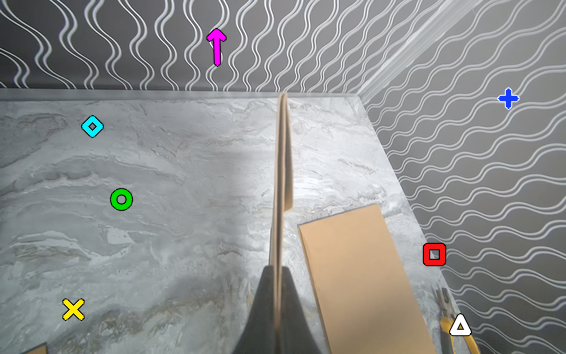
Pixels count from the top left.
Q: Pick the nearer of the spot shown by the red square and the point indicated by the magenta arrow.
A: the point indicated by the magenta arrow
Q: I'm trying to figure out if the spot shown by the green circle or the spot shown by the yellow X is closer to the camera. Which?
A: the spot shown by the yellow X
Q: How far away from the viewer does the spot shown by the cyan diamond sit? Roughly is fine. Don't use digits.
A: thirteen inches
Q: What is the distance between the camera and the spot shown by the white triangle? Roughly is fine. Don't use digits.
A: eighteen inches
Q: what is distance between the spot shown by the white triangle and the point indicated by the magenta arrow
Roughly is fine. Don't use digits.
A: thirty inches
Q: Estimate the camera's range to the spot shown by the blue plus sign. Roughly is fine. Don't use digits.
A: sixteen inches
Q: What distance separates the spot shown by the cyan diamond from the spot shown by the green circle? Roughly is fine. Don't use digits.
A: five inches
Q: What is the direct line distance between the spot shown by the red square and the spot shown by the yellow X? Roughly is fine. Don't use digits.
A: thirty inches
